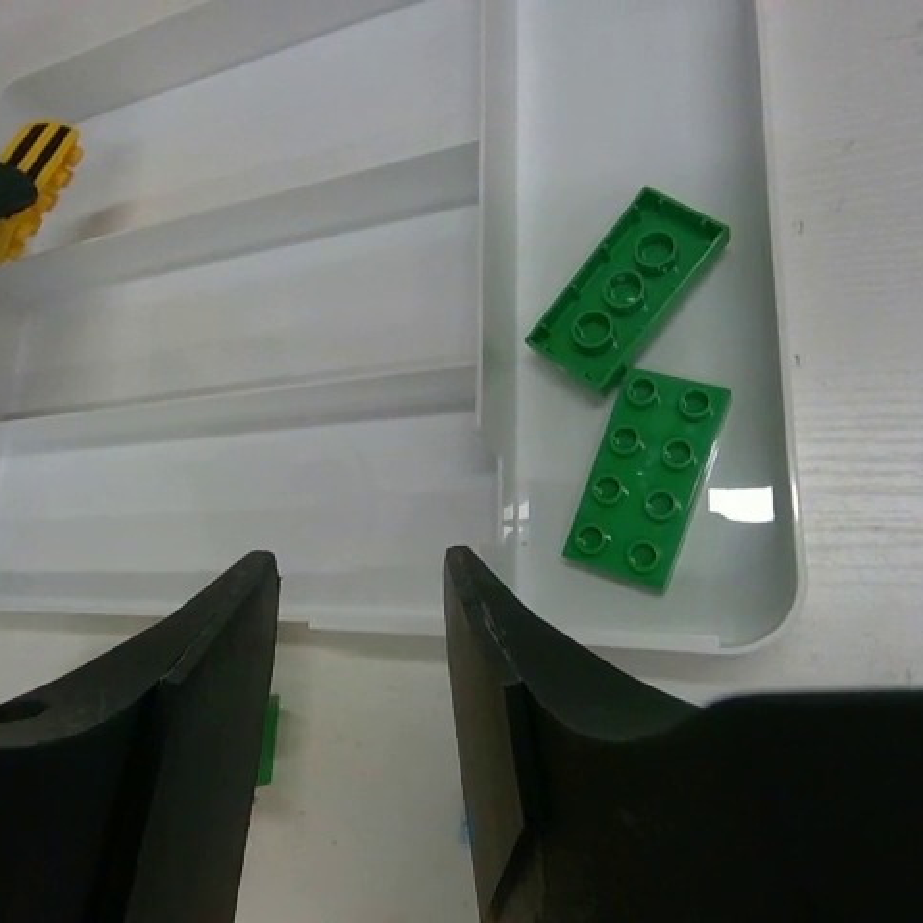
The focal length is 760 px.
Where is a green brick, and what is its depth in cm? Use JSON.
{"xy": [654, 456], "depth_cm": 22.7}
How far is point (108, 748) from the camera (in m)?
0.06
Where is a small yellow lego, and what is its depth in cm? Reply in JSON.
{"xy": [47, 152], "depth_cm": 31.2}
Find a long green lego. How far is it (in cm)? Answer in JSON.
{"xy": [662, 245], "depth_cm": 24.3}
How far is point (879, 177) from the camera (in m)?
0.23
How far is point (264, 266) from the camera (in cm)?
32.2
